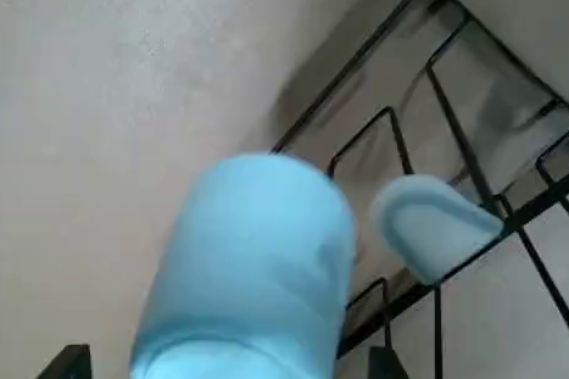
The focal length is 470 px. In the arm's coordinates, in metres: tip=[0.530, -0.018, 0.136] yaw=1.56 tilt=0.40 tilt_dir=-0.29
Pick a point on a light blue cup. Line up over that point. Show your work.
Light blue cup: pixel (244, 302)
Where the gripper would land: (232, 353)
Offset right in the image ≈ 0.007 m
Offset up in the image ≈ 0.036 m
Image right, in the arm's axes = (cos(yaw), sin(yaw)) = (cos(1.56), sin(1.56)) = (0.011, 1.000)
Image up, in the arm's axes = (-sin(yaw), cos(yaw)) = (-1.000, 0.011)
Move = offset right * image right + offset up * image up = 0.007 * (0.011, 1.000) + 0.036 * (-1.000, 0.011) = (-0.036, 0.007) m
New position = tip + move = (0.530, -0.018) + (-0.036, 0.007) = (0.494, -0.011) m
Length of the move = sqrt((-0.036)^2 + 0.007^2) = 0.037 m
Lined up to begin with (within 0.02 m)? 0.037 >= 0.02, so no
